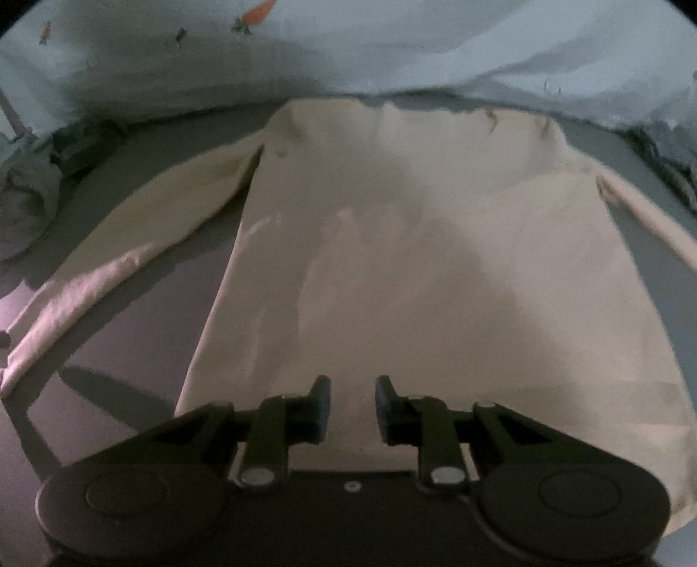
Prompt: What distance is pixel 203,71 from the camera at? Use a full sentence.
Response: The estimated depth of pixel 203,71 from the camera is 0.383 meters.

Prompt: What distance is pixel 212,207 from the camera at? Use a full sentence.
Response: The estimated depth of pixel 212,207 from the camera is 0.289 meters.

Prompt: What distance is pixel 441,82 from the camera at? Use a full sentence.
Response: The estimated depth of pixel 441,82 from the camera is 0.418 meters.

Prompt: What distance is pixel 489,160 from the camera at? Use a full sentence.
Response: The estimated depth of pixel 489,160 from the camera is 0.318 meters.

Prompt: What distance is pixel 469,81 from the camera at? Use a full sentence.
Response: The estimated depth of pixel 469,81 from the camera is 0.410 meters.

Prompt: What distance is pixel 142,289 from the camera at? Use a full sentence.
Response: The estimated depth of pixel 142,289 from the camera is 0.237 meters.

